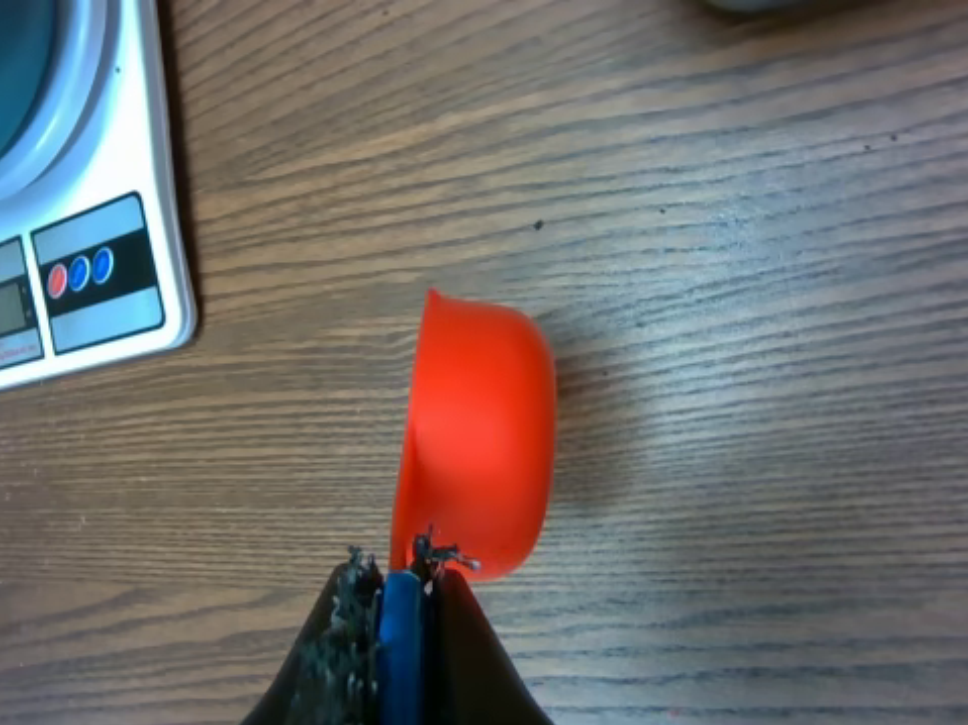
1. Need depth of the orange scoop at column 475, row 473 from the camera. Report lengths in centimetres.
Approximately 12.1 centimetres.
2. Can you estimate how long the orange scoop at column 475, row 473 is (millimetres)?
Best guess, 51 millimetres.
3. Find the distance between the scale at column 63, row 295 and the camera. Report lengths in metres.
That's 0.281 metres.
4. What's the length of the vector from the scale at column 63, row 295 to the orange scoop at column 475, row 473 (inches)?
Roughly 9.2 inches.
